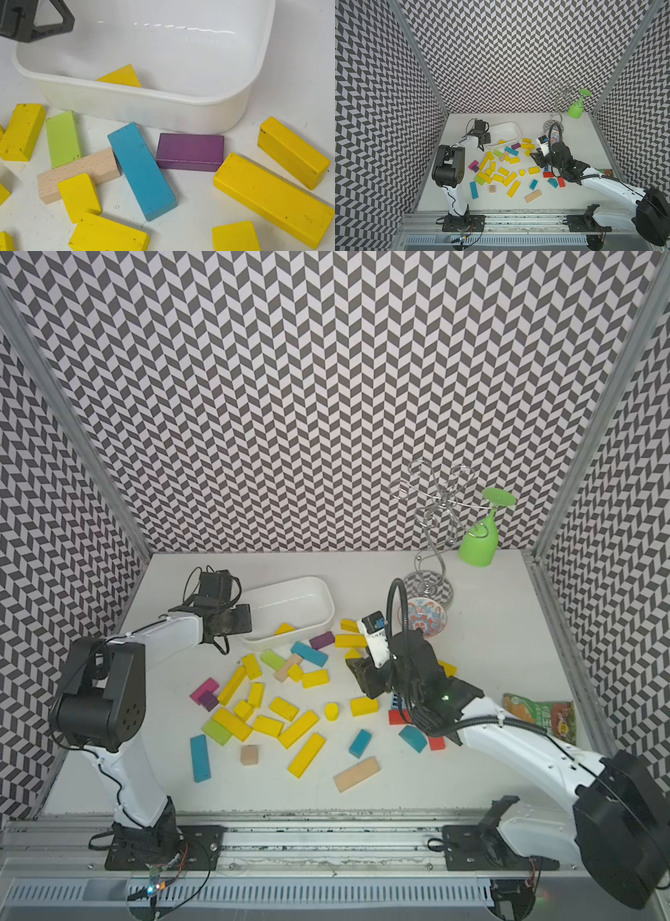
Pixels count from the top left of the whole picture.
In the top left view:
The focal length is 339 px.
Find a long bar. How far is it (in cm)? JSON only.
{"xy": [274, 200], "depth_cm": 26.9}
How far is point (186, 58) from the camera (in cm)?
38.2
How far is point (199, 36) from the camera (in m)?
0.39
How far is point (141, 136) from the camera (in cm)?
34.0
